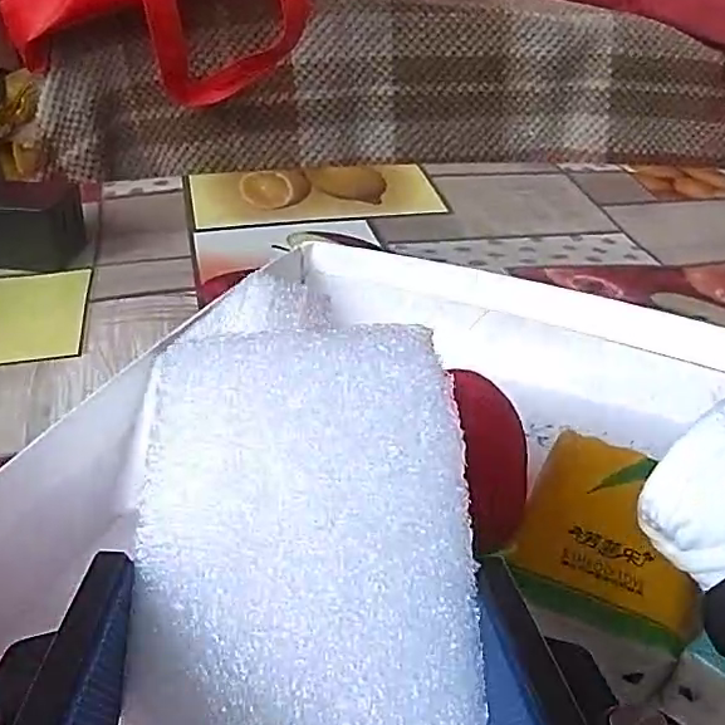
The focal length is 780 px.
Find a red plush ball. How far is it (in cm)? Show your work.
Location: (493, 450)
Opposite edges: (480, 374), (510, 541)
Span in the image = sqrt((510 - 480)^2 + (541 - 374)^2) = 170 px
Real span ≈ 4.2 cm
Depth = focal length * real span / span in the image = 780 * 4.2 / 170 = 19.3 cm
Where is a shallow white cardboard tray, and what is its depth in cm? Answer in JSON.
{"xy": [571, 309], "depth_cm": 27.4}
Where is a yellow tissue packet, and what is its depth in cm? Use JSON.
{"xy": [608, 550], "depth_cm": 17.8}
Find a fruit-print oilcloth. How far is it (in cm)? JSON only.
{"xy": [3, 323], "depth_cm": 34.9}
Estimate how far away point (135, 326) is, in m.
0.35
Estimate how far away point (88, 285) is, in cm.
38.2
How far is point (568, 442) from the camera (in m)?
0.21
